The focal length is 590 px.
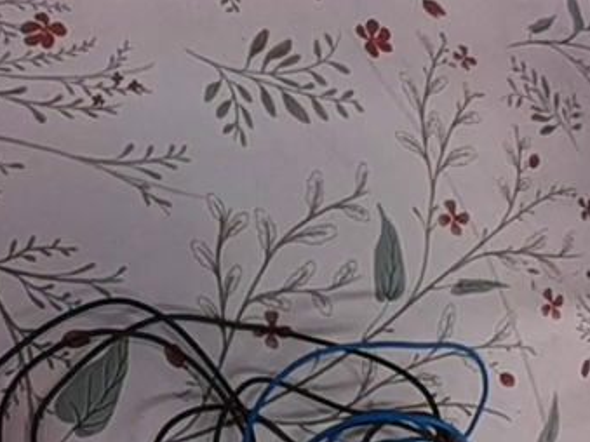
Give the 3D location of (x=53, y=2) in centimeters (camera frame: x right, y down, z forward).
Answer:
(-8.4, -7.7, 18.7)

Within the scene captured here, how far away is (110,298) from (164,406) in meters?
0.04

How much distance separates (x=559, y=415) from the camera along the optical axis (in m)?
0.23

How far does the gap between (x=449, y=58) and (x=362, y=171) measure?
0.07m

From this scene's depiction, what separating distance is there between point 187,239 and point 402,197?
0.08m

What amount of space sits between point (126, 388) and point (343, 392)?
73 mm

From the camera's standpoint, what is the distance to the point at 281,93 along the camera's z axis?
211 mm

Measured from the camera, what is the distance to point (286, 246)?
0.654ft

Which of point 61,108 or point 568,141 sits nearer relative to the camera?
point 61,108

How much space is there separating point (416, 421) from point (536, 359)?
0.07 meters

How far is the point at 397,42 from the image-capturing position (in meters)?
0.24

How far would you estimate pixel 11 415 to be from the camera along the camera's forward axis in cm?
15.5

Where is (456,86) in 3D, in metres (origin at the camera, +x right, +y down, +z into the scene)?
(0.069, -0.058, 0.244)

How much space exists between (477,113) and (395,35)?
0.05 m

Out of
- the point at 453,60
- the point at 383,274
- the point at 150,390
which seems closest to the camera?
the point at 150,390

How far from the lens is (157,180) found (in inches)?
7.40

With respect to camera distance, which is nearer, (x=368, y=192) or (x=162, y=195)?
(x=162, y=195)

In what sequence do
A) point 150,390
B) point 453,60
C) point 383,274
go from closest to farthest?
point 150,390, point 383,274, point 453,60

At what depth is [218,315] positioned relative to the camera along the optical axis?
186mm

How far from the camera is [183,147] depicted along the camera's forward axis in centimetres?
19.4

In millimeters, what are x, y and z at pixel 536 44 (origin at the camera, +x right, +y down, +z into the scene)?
(120, -90, 272)

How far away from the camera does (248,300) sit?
190 millimetres
